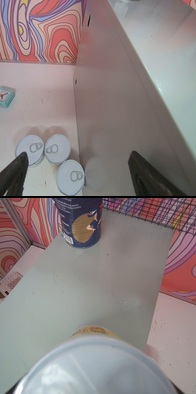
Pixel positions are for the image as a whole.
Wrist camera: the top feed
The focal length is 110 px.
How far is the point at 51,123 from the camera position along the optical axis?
38.8 centimetres

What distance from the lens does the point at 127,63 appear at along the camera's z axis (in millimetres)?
128

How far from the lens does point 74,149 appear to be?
1.219 ft

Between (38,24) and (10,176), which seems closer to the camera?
(10,176)

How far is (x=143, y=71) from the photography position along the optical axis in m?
0.108

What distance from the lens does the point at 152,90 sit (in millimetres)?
98

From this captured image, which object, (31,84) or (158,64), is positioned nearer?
(158,64)

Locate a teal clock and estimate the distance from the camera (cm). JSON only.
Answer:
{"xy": [1, 96], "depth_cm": 34.7}

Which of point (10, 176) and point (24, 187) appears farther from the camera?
point (24, 187)

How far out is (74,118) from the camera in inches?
16.87

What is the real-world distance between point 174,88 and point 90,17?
0.248 metres

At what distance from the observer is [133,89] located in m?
0.118

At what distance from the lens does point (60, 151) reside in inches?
11.88

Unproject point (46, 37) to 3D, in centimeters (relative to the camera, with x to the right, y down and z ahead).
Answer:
(-23.6, -26.1, 46.4)

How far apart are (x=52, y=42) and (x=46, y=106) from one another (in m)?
0.291

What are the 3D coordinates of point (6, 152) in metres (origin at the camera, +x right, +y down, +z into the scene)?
(-0.283, 0.159, 0.296)

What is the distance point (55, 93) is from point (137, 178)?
434 millimetres

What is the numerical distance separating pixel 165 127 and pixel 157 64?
57 millimetres
